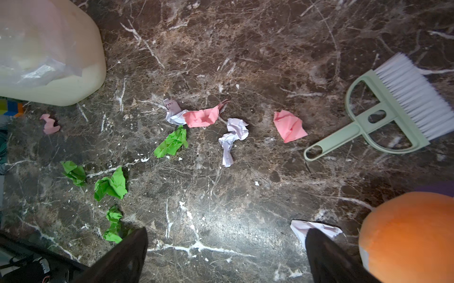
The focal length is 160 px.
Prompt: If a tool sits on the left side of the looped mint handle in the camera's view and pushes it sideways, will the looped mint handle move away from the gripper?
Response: yes

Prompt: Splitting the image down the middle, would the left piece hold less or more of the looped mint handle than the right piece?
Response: less

